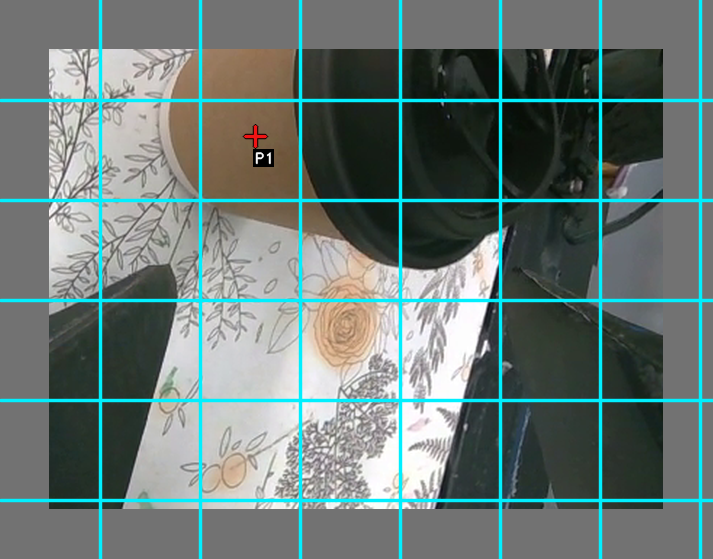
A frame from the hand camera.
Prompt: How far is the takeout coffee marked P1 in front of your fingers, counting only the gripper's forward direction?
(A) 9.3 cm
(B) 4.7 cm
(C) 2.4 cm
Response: (C) 2.4 cm

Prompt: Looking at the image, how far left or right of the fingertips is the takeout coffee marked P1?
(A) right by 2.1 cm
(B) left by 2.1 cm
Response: (B) left by 2.1 cm

